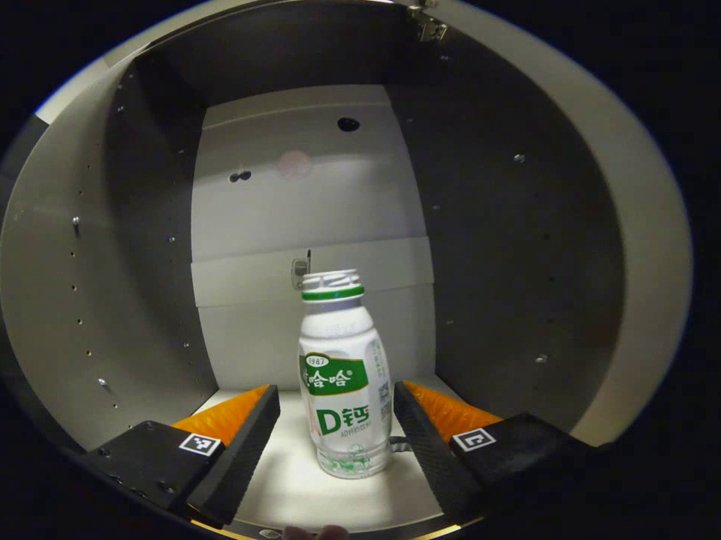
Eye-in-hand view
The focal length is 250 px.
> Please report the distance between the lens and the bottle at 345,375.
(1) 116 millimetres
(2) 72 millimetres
(1)
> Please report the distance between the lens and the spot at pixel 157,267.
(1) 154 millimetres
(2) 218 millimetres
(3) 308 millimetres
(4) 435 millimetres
(2)
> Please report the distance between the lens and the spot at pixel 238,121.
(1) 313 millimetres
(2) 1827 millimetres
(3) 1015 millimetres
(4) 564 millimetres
(1)
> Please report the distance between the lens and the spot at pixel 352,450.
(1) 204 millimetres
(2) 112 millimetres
(2)
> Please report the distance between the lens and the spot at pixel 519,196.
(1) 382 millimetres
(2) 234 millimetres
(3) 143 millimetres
(3)
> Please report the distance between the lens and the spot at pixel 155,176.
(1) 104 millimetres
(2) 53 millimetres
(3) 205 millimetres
(3)
